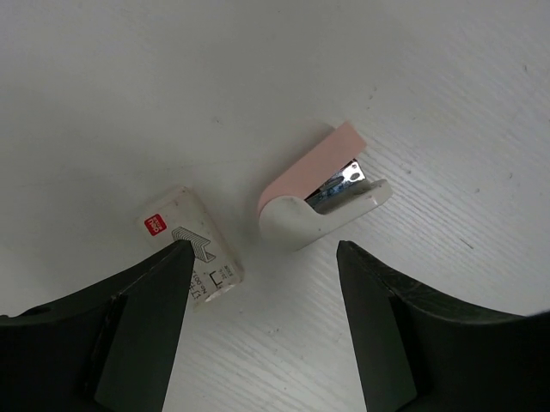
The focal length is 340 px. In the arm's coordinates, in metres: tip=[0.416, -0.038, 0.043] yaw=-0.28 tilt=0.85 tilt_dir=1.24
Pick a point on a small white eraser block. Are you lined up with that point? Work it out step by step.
Small white eraser block: at (176, 218)
Where the gripper would land if lowered vertically: (264, 245)
Gap right in the image ≈ -0.042 m
Gap up in the image ≈ 0.013 m
Image right, in the arm's axes = (cos(yaw), sin(yaw)) = (cos(-0.28), sin(-0.28)) = (0.961, -0.276)
Image up, in the arm's axes = (-sin(yaw), cos(yaw)) = (0.276, 0.961)
Move = gap right * image right + gap up * image up = -0.042 * (0.961, -0.276) + 0.013 * (0.276, 0.961) = (-0.037, 0.024) m
New position = tip + move = (0.416, -0.038) + (-0.037, 0.024) = (0.379, -0.014) m
Length of the move = sqrt((-0.037)^2 + 0.024^2) = 0.044 m
Lined up (within 0.02 m)? 0.044 >= 0.02, so no
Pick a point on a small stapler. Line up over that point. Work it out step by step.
Small stapler: at (323, 192)
Where the gripper would land if lowered vertically: (264, 245)
Gap right in the image ≈ 0.028 m
Gap up in the image ≈ 0.025 m
Image right, in the arm's axes = (cos(yaw), sin(yaw)) = (cos(-0.28), sin(-0.28)) = (0.961, -0.276)
Image up, in the arm's axes = (-sin(yaw), cos(yaw)) = (0.276, 0.961)
Move = gap right * image right + gap up * image up = 0.028 * (0.961, -0.276) + 0.025 * (0.276, 0.961) = (0.034, 0.016) m
New position = tip + move = (0.416, -0.038) + (0.034, 0.016) = (0.450, -0.022) m
Length of the move = sqrt(0.034^2 + 0.016^2) = 0.038 m
Lined up already (within 0.02 m)? 0.038 >= 0.02, so no
